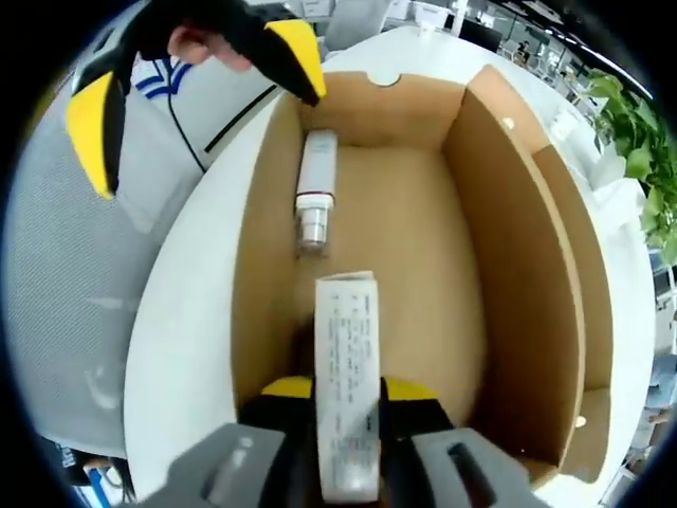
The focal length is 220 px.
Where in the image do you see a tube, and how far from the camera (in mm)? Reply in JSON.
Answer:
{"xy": [315, 191], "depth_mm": 153}

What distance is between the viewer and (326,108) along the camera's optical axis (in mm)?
156

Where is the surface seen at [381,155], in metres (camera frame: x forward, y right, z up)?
(0.200, 0.033, 0.118)

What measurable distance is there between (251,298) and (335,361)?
0.150ft

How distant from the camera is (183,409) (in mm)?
128

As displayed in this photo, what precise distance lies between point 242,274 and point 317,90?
0.265 ft

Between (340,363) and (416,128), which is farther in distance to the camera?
(416,128)

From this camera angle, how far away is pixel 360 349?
0.313 feet

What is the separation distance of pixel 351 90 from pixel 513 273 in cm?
18.7

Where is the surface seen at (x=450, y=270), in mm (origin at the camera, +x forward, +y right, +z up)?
(163, 80, 2)

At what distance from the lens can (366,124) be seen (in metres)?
0.175

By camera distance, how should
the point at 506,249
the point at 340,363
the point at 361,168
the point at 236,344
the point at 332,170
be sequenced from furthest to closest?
1. the point at 361,168
2. the point at 332,170
3. the point at 506,249
4. the point at 340,363
5. the point at 236,344

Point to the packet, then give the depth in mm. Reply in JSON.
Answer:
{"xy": [348, 381], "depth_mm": 89}

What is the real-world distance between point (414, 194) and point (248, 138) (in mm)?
208

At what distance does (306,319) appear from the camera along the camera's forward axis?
0.152m

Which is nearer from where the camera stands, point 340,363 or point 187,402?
point 340,363

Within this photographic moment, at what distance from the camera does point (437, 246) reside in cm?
17.0

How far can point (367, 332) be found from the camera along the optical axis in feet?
0.323

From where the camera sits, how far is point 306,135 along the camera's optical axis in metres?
0.183
